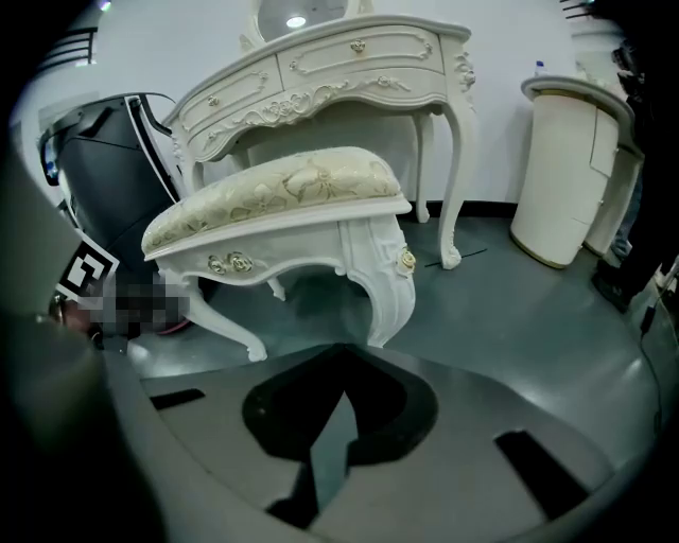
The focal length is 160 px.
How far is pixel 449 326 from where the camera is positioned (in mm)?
411

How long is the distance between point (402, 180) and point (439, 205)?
259 mm

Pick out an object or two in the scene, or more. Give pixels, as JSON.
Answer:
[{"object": "white rounded cabinet", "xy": [568, 170]}]

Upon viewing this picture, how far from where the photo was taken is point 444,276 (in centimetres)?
54.0

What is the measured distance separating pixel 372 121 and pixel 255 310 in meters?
0.971

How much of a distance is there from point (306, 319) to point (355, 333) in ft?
0.565

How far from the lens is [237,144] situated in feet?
1.803

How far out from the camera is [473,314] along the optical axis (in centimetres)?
41.2

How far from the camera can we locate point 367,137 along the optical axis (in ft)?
2.086

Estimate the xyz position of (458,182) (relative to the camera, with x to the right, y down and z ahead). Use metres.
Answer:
(0.327, -0.240, 0.365)

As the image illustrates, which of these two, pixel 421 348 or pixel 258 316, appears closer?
pixel 421 348

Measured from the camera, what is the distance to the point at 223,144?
343 millimetres

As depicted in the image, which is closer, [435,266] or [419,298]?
[419,298]

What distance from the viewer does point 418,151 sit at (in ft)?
1.888

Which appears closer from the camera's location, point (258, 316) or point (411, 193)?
point (258, 316)

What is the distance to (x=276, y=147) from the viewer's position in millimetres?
677

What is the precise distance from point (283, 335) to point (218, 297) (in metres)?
0.452

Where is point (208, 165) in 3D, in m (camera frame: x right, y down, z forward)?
(-0.743, -0.562, 0.638)
